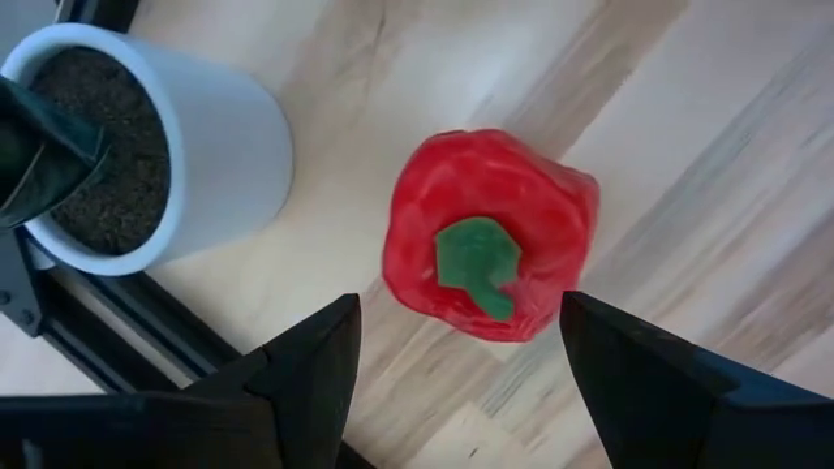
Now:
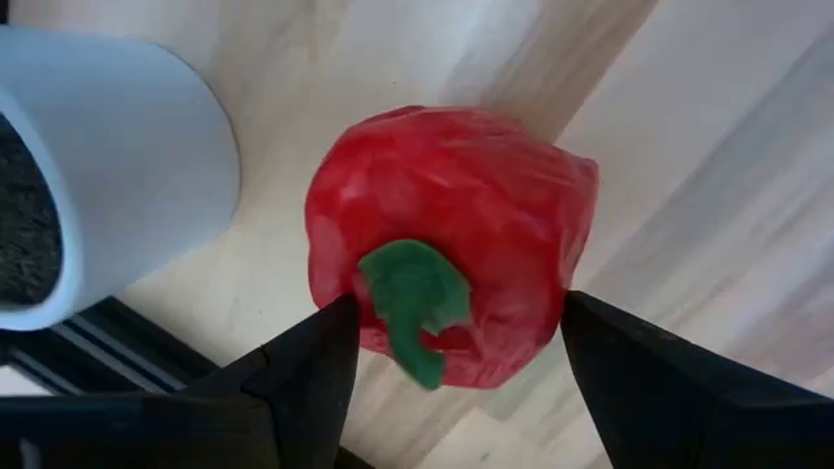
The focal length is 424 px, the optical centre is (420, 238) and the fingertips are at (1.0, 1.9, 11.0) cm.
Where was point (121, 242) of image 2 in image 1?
[204, 210]
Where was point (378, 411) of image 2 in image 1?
[381, 401]
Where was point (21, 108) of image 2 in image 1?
[171, 99]
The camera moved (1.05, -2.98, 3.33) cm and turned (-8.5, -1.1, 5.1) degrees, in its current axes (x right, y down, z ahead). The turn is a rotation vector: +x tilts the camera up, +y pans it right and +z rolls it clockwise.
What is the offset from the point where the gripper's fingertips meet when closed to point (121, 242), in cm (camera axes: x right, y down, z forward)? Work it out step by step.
Match in image 1: (204, 210)
Lens distortion: small
With the camera's turn undone = (204, 210) rotated by (8.5, 1.1, -5.1) degrees = (206, 166)
Disparity in x = 206 − 121 = 85 px
Pixels from centre = 206 − 420 = -214 px
Depth = (focal length × move right − pixels from centre × move ahead) / disparity = (424 × 1.05 − (-214) × 3.33) / 85 = (445.2 − (-712.62)) / 85 = 1157.82 / 85 = 13.6 cm
Right of the camera = (x − centre x) × depth / focal length = (121 − 420) × 13.6 / 424 = -9.6 cm
Down from the camera = (y − centre y) × depth / focal length = (242 − 238) × 13.6 / 424 = 0.1 cm
From the fingertips = (right, down, depth) − fingertips = (-9.6, 0.1, 13.6) − (1.0, 1.9, 11.0) = (-10.6, -1.8, 2.6) cm
If I closed now, would that point be between the fingertips? no
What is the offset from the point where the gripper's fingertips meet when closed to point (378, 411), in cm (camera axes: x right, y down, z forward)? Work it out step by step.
Match in image 1: (381, 401)
Lens distortion: small
With the camera's turn undone = (381, 401) rotated by (8.5, 1.1, -5.1) degrees = (402, 334)
Disparity in y = 334 − 411 = -77 px
Pixels from centre = 334 − 238 = 96 px
Depth = (focal length × move down − pixels from centre × move ahead) / disparity = (424 × (-2.98) − 96 × 3.33) / (-77) = (-1263.52 − 319.68) / (-77) = -1583.2 / (-77) = 20.6 cm
Right of the camera = (x − centre x) × depth / focal length = (378 − 420) × 20.6 / 424 = -2.0 cm
Down from the camera = (y − centre y) × depth / focal length = (411 − 238) × 20.6 / 424 = 8.4 cm
From the fingertips = (right, down, depth) − fingertips = (-2.0, 8.4, 20.6) − (1.0, 1.9, 11.0) = (-3.0, 6.5, 9.6) cm
If I closed now, would that point be between the fingertips? no
